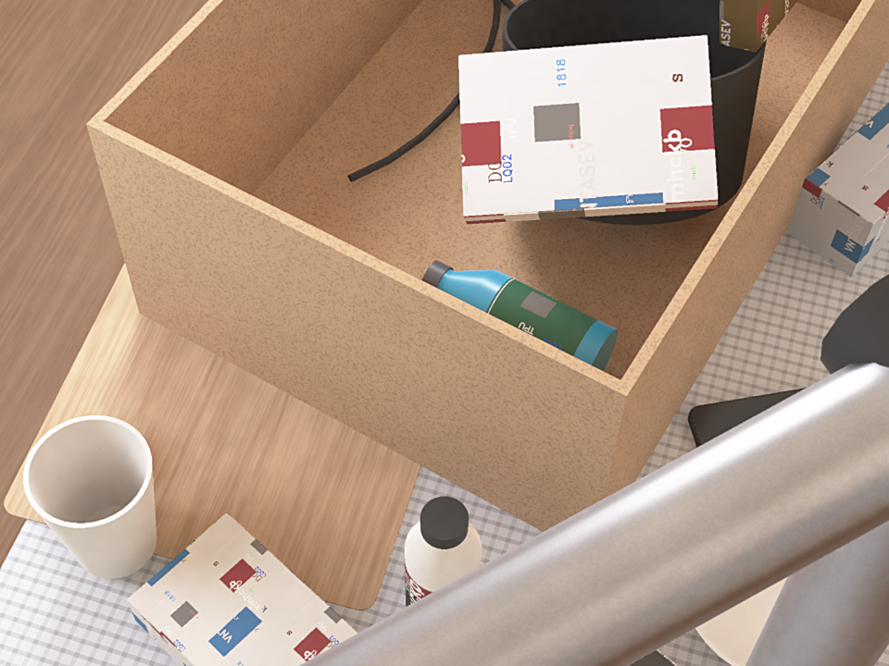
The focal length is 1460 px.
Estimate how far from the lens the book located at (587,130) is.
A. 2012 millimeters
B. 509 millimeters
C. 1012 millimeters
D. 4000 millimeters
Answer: C.
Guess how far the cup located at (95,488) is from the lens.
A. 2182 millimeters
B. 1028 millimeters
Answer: B.
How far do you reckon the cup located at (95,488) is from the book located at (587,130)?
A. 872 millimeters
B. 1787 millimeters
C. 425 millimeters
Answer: C.
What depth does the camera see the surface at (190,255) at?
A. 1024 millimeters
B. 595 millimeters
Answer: A.
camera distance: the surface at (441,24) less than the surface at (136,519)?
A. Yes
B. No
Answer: B.
